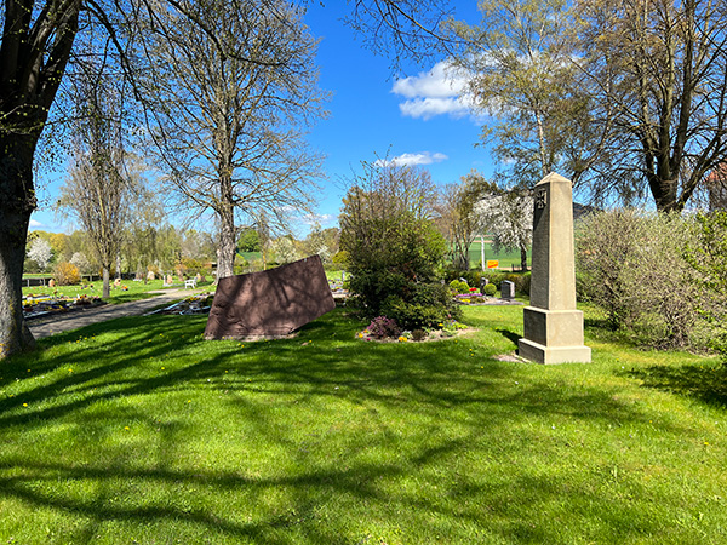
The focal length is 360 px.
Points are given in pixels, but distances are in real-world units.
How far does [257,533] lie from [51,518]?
1.48 metres

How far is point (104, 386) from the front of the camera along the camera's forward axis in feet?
17.3

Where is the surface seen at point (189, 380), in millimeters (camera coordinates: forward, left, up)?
(5570, 2706, -1688)

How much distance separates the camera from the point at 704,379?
5168mm

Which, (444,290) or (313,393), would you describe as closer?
(313,393)

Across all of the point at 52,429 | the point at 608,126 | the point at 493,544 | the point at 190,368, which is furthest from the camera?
the point at 608,126

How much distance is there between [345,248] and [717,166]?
42.8 ft

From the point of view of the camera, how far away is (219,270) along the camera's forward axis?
14273mm

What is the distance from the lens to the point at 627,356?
660 cm

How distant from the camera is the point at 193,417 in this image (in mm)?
4184

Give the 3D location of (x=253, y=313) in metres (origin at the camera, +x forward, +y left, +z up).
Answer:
(8.86, 2.71, -1.00)

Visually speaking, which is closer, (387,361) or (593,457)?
(593,457)

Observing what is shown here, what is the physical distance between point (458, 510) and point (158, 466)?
2.57 m

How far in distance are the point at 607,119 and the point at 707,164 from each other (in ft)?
11.1

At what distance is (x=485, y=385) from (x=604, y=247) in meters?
5.14

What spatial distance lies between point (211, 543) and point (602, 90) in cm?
1707

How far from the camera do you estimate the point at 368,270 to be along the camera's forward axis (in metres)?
10.6

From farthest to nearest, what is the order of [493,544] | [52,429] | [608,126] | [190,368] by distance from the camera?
[608,126] > [190,368] > [52,429] > [493,544]

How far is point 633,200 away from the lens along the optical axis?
50.2ft

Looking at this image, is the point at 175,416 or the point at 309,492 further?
the point at 175,416

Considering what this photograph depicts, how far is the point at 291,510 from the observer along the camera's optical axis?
2625mm

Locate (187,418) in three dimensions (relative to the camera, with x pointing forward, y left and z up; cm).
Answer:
(415, 205, -169)

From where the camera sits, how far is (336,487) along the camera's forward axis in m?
2.90
